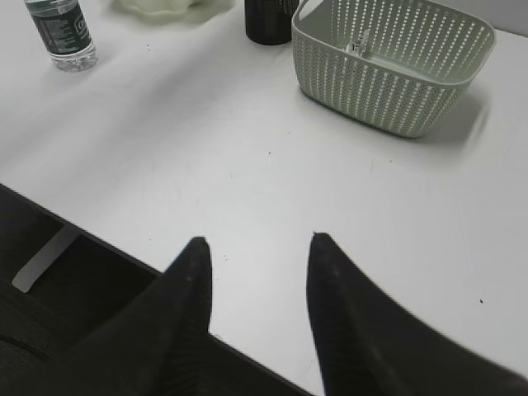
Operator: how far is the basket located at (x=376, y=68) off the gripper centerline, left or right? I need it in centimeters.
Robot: 11.8 to the right
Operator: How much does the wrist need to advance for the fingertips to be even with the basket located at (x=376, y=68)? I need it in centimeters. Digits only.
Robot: 30.5
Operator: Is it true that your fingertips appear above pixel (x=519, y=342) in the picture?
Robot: yes
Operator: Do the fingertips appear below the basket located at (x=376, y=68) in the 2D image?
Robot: yes
